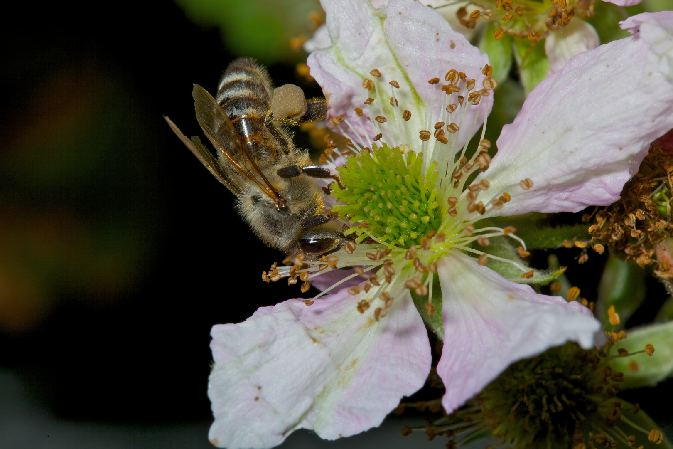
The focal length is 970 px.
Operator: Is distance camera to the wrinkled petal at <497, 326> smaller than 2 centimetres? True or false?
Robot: false
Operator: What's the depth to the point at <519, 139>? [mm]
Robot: 55 millimetres
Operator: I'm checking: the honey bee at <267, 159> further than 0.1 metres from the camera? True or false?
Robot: false
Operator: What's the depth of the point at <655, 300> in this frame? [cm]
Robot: 6.9 centimetres
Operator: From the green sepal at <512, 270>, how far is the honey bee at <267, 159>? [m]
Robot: 0.017 metres
